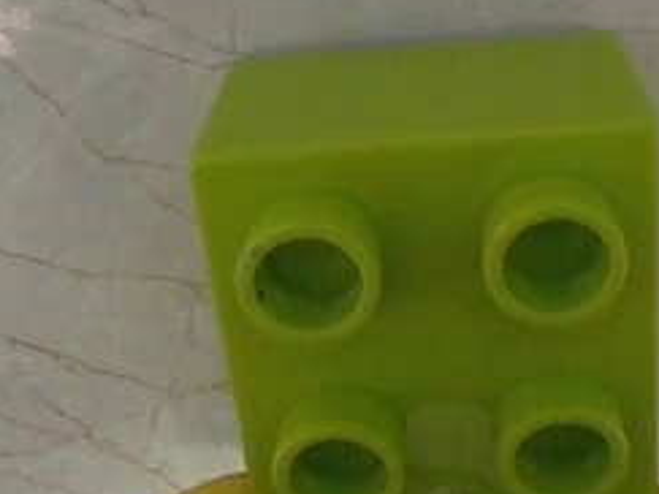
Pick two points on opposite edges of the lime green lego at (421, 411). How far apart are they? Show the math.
Actual size ≈ 3.1 cm
Endpoints: (240, 411), (654, 411)
Size in pixels = 654 - 240 = 414 px
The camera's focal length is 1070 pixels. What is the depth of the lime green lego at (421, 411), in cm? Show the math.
Depth = focal length * actual size / size in pixels = 1070 * 3.1 / 414 = 8.0 cm
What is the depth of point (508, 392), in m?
0.078
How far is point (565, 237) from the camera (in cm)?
7.4
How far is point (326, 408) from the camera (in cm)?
7.6
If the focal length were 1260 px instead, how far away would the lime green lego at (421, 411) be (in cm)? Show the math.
Depth = focal length * actual size / size in pixels = 1260 * 3.1 / 414 = 9.4 cm
